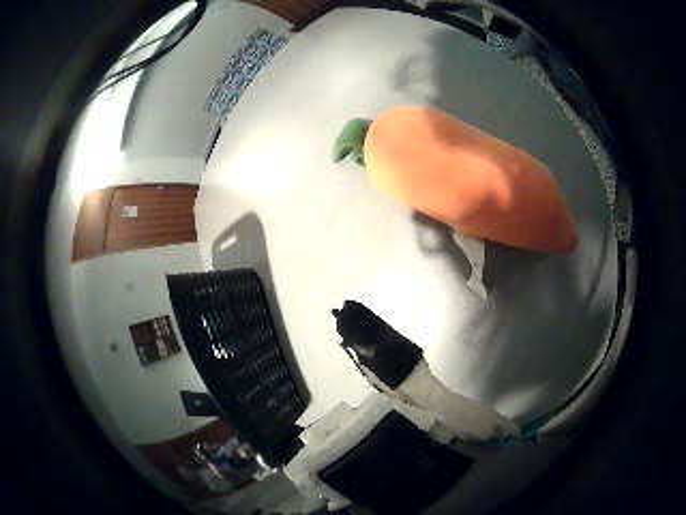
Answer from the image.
- Next, the distance between the white bench at pixel (311,213) and the point at (440,376).
- The direct distance between the white bench at pixel (311,213) and the point at (440,376) works out to 8.4 inches.
- how far behind the orange toy carrot at pixel (466,183), depth-wise, is the white bench at pixel (311,213)?
- The white bench at pixel (311,213) sits deeper in the scene than the orange toy carrot at pixel (466,183), by 4.7 inches.
- Between the point at (416,312) and the orange toy carrot at pixel (466,183), how far is it?
- The real-world distance between the orange toy carrot at pixel (466,183) and the point at (416,312) is approximately 4.2 inches.
